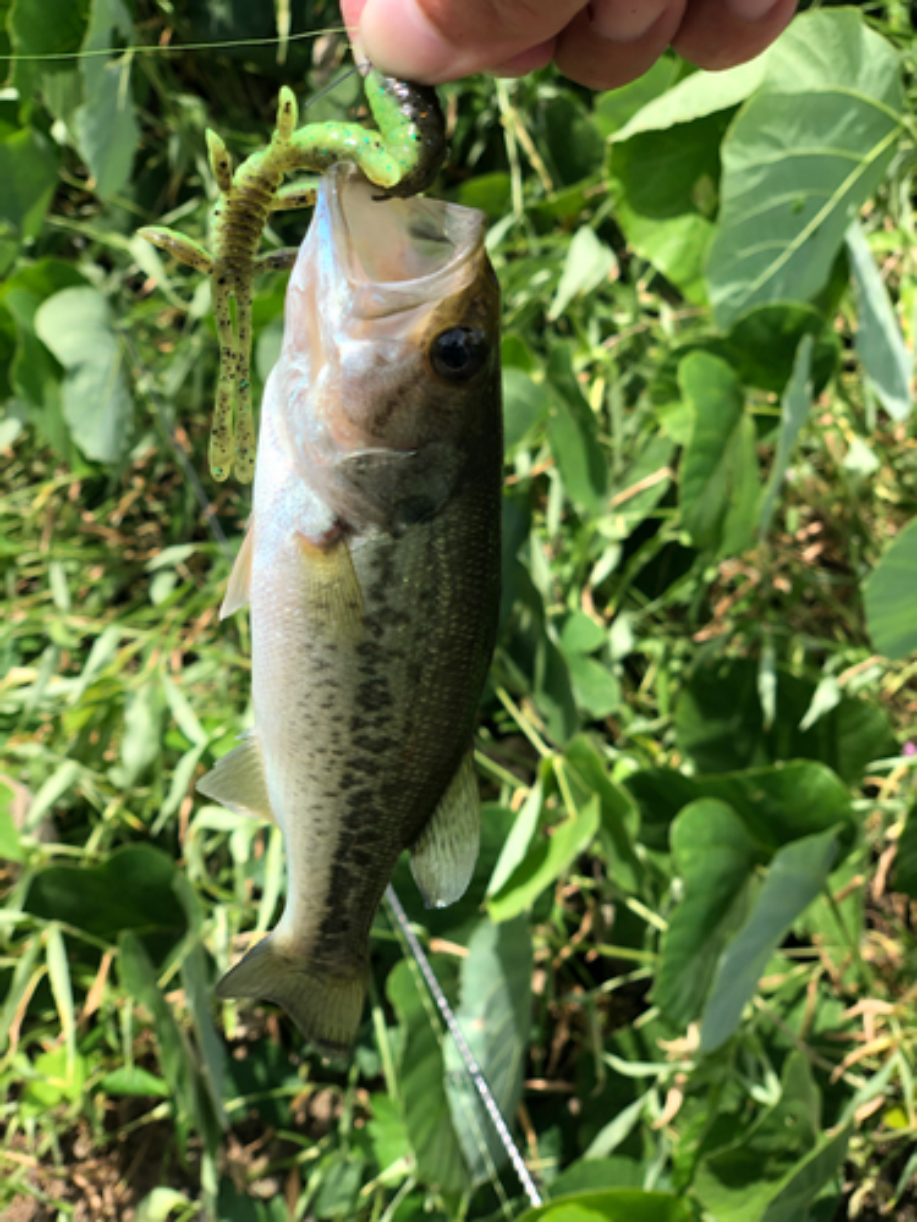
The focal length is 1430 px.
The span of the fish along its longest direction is 18.3 centimetres.
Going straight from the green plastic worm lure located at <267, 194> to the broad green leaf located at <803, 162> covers 23.6 centimetres.
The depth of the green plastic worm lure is 28.3 centimetres.
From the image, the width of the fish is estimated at 5.5 centimetres.
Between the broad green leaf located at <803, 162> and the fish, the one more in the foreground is the fish.
